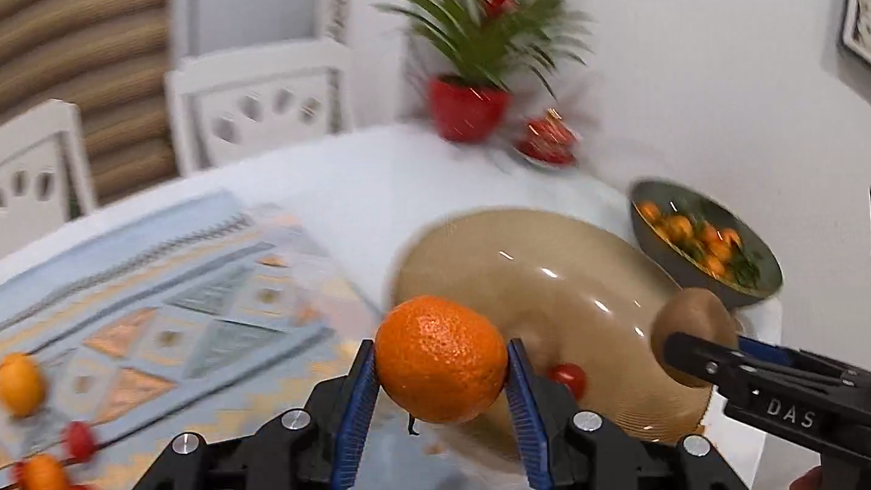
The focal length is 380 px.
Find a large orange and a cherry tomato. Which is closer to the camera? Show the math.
Large orange: at (440, 357), depth ≈ 10.0 cm
Cherry tomato: at (566, 371), depth ≈ 26.0 cm
Compare the depths: 10.0 < 26.0
Closer: large orange
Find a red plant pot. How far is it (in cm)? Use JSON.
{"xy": [468, 114], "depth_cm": 63.1}
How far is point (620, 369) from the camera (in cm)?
30.6
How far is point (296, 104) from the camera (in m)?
0.65
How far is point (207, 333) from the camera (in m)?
0.27
